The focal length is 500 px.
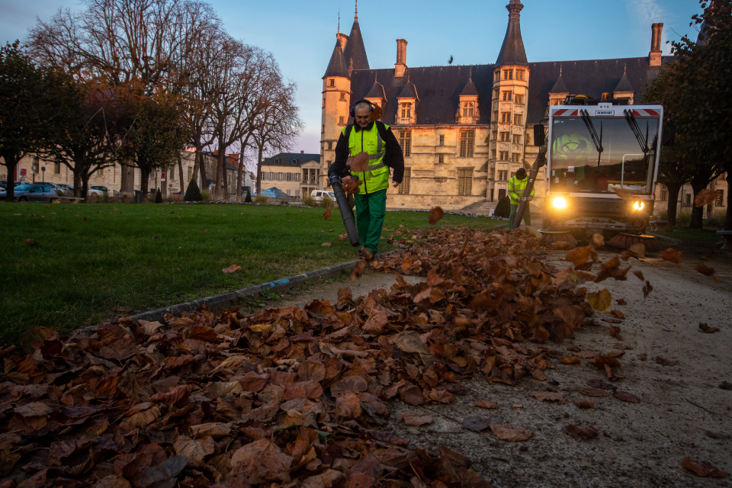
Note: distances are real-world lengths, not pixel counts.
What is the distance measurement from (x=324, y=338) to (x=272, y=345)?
354 mm

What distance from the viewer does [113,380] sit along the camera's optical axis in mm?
2545

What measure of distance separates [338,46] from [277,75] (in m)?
21.0

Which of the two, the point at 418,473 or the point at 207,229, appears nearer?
the point at 418,473

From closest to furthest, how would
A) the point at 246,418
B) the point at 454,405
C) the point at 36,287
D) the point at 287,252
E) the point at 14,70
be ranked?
1. the point at 246,418
2. the point at 454,405
3. the point at 36,287
4. the point at 287,252
5. the point at 14,70

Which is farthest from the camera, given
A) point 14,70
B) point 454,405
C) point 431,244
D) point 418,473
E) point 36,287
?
point 14,70

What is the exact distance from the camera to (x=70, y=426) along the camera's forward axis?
217 centimetres

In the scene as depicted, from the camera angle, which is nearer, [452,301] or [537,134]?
[452,301]

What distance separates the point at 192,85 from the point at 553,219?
110 ft

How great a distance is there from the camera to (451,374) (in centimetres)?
312

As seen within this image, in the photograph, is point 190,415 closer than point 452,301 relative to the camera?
Yes

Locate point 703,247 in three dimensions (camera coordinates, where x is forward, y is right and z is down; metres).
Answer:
(14.46, 9.68, 0.10)

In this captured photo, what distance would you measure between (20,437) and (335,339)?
1859 millimetres

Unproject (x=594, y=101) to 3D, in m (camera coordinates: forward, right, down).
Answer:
(12.41, 5.63, -3.52)

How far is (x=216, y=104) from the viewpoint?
4075cm

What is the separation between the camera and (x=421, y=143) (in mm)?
59375

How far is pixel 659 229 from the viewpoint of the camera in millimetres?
25734

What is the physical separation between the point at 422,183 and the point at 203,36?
29716 mm

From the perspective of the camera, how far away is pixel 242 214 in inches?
741

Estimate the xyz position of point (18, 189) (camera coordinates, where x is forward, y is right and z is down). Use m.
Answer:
(36.44, -25.12, -3.94)

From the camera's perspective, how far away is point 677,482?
205 cm

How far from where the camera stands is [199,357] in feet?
9.85

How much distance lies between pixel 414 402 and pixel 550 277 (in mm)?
2384
